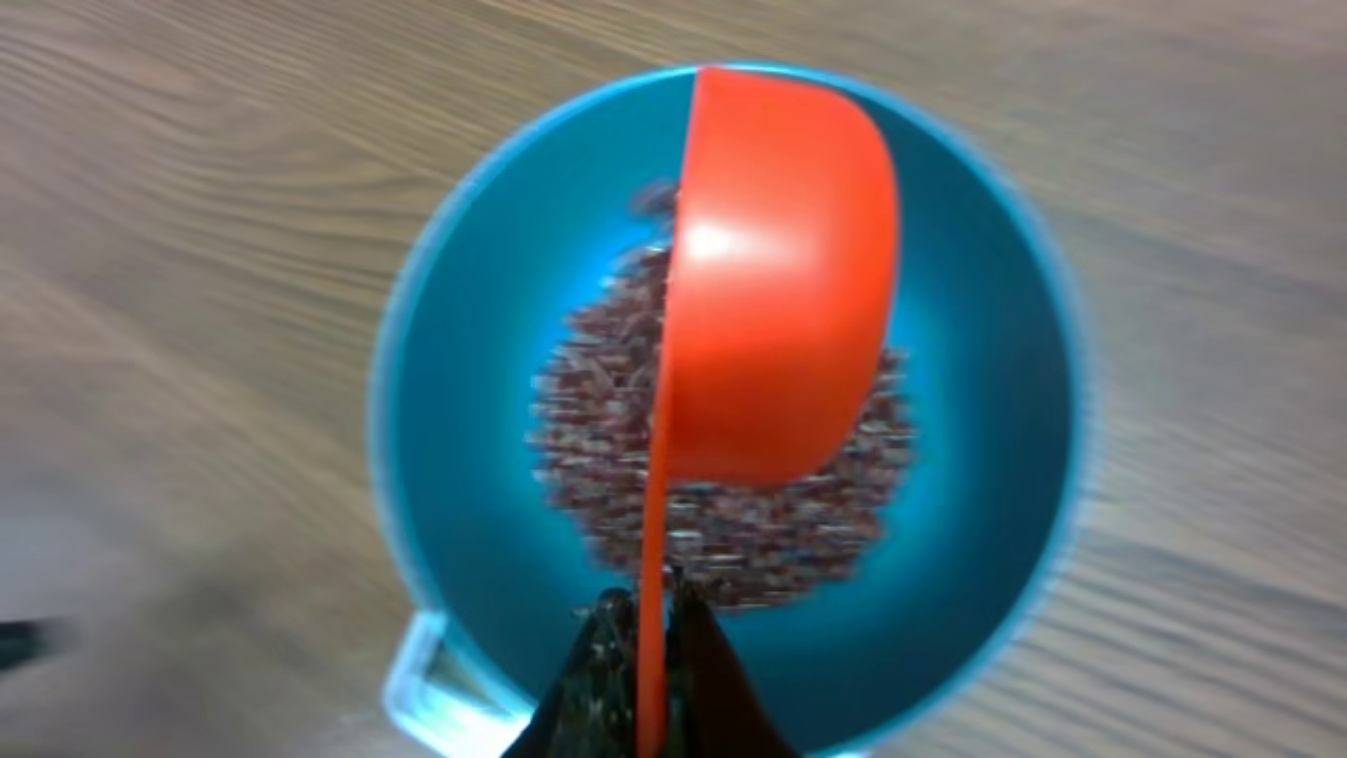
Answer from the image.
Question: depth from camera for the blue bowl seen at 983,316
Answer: 17.8 cm

